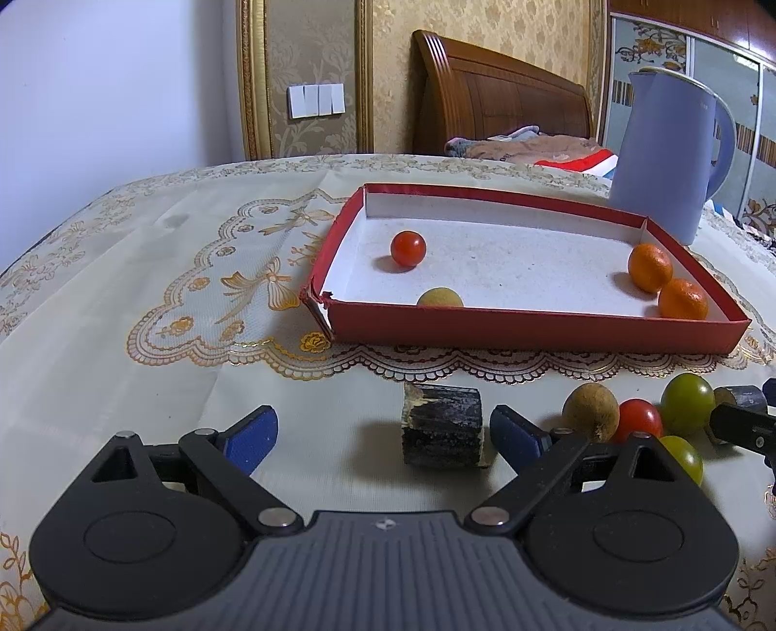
- the red tomato located at x=408, y=246 broader than 53mm
- no
- What's the camera's distance to the blue kettle located at x=664, y=178? Reply in plain English.
- 334mm or so.
- Which is nearer to the camera, would you say: the red shallow box located at x=537, y=270 or the wooden headboard located at x=478, y=92? Reply in plain English.
- Going with the red shallow box.
